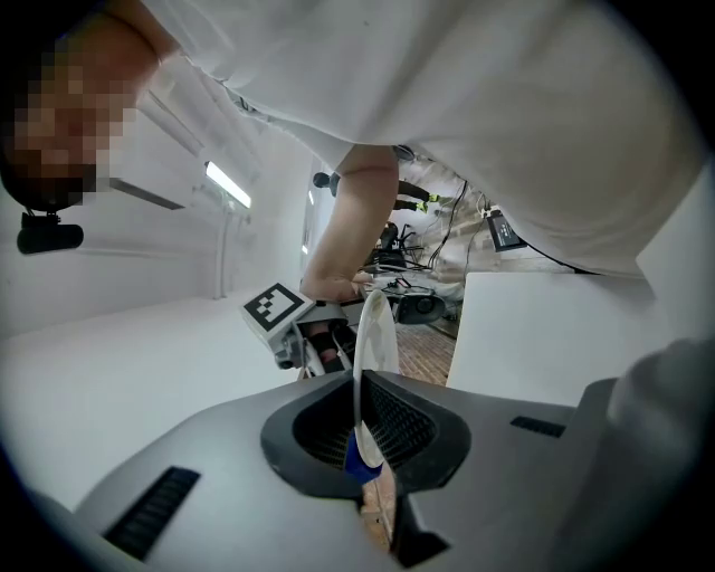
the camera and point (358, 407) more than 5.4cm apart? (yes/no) Yes
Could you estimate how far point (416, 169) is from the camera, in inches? 108.8in
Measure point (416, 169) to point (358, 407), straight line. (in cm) 375.8cm
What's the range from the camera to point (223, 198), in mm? 1655mm
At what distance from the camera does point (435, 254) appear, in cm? 212.5cm
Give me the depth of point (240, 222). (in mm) 2438mm
